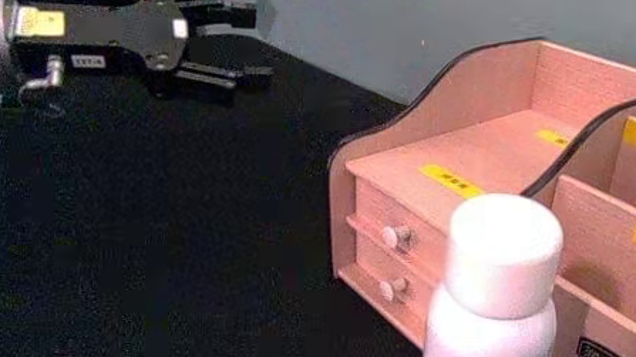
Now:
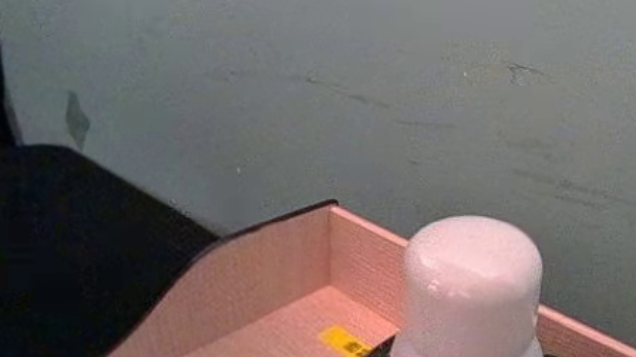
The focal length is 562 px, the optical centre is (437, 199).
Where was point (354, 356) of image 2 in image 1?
[564, 146]
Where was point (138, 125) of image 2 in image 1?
[327, 10]
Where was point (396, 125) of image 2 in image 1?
out of view
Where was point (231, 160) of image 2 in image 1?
[416, 33]
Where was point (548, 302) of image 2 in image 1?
out of view
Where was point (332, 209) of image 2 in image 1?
[542, 43]
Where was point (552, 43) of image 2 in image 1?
out of view
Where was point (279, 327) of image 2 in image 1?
[502, 127]
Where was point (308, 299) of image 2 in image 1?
[516, 114]
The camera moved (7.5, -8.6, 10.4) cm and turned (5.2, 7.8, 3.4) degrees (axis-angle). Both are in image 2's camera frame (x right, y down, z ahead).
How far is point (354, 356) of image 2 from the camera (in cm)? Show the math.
In image 1: (564, 146)
Lens distortion: small
Corrected for the turn = (564, 146) rotated by (-5.2, -7.8, -3.4) degrees = (483, 193)
Disparity in y = 193 − 356 = -163 px
Pixels from centre = 193 − 199 = -6 px
Depth = (focal length × move down − pixels from centre × move ahead) / disparity = (562 × (-8.6) − (-6) × 10.4) / (-163) = (-4833.2 − (-62.4)) / (-163) = -4770.8 / (-163) = 29.3 cm
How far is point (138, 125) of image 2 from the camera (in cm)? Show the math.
In image 1: (327, 10)
Lens distortion: small
Corrected for the turn = (327, 10) rotated by (-5.2, -7.8, -3.4) degrees = (239, 68)
Disparity in x = 239 − 138 = 101 px
Pixels from centre = 239 − 437 = -198 px
Depth = (focal length × move right − pixels from centre × move ahead) / disparity = (562 × 7.5 − (-198) × 10.4) / 101 = (4215 − (-2059.2)) / 101 = 6274.2 / 101 = 62.1 cm
